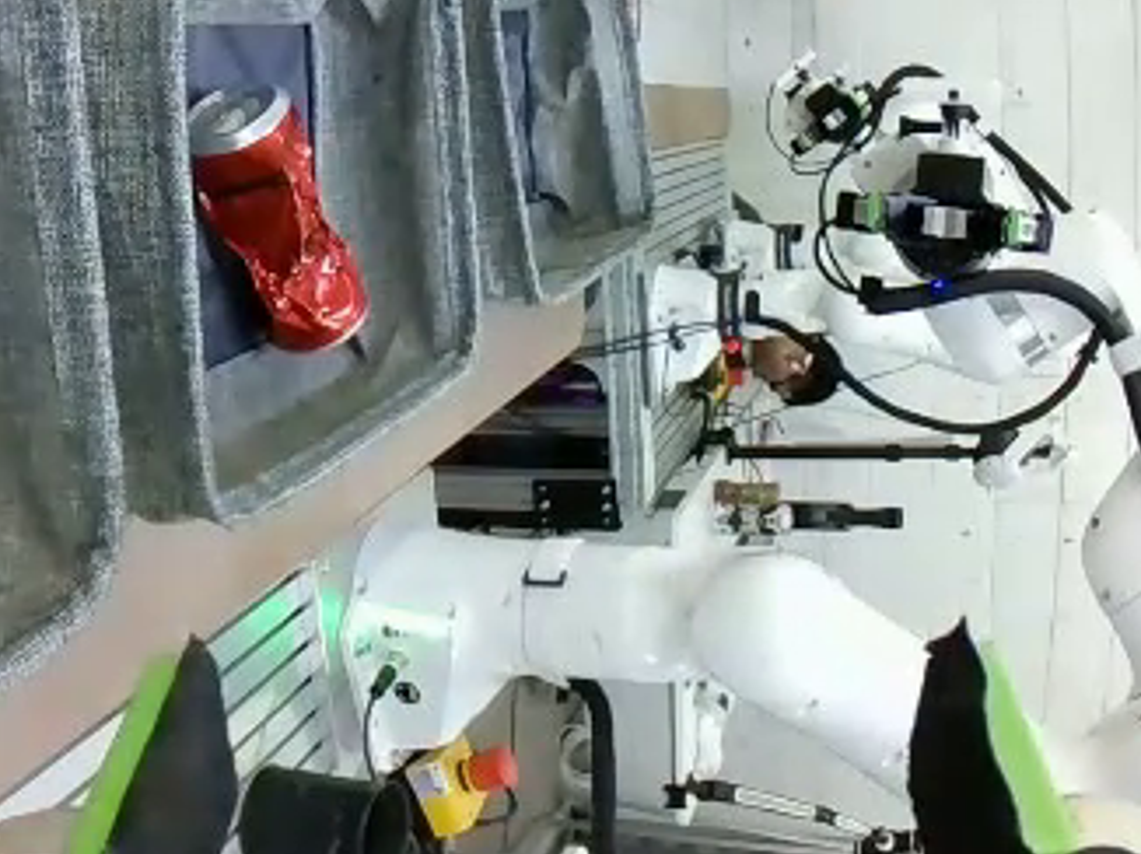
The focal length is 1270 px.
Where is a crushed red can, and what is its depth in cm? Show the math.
Pixel: (253, 173)
Edges: (222, 238), (320, 201)
Apparent span = √((320 − 222)² + (238 − 201)²) = 105 px
Actual span ≈ 4.7 cm
Distance = focal length × actual span / apparent span = 1270 × 4.7 / 105 = 56.8 cm
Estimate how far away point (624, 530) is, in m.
2.149
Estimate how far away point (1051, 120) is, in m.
3.383
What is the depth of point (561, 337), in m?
1.098
